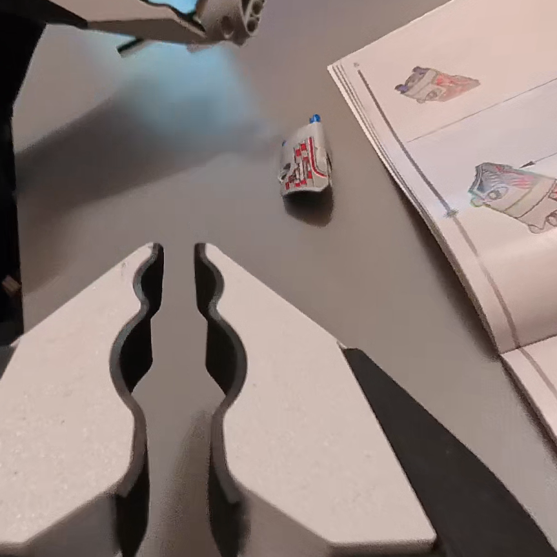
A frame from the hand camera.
Need depth of pixel <318, 263> from the camera.
Options: 26.8 inches | 4.6 inches | 8.3 inches | 14.9 inches
8.3 inches

Pixel <273, 334> or pixel <123, 496>, farther from camera?
Options: pixel <123, 496> | pixel <273, 334>
pixel <273, 334>

Depth of pixel <55, 516> from the viewer?
Options: 1.1 inches | 2.4 inches
2.4 inches

Guess how far pixel <440, 86> is from the lens.
Options: 9.7 inches | 20.1 inches
9.7 inches

